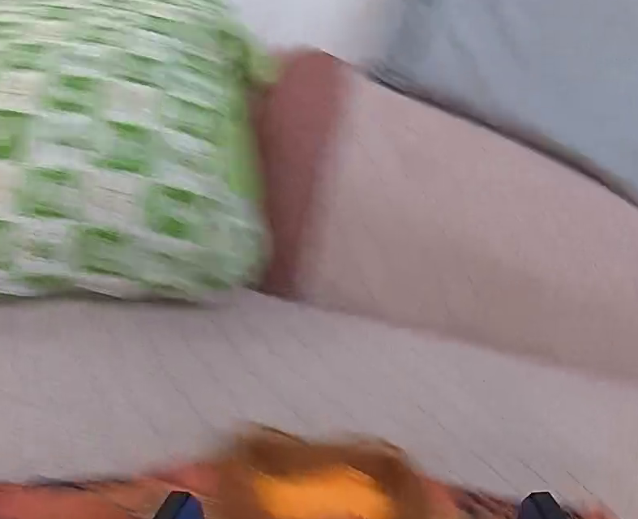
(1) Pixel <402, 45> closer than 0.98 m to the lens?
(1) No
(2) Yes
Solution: (2)
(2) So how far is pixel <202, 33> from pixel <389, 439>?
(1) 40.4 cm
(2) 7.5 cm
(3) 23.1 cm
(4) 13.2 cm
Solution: (1)
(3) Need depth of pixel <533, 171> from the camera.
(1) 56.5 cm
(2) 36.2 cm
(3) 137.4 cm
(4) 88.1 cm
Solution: (1)
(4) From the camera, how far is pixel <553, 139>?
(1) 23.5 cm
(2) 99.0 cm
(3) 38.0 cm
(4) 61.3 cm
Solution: (4)
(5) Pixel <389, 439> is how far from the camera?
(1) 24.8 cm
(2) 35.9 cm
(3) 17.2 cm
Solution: (2)
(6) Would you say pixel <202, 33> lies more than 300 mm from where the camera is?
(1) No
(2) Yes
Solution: (2)
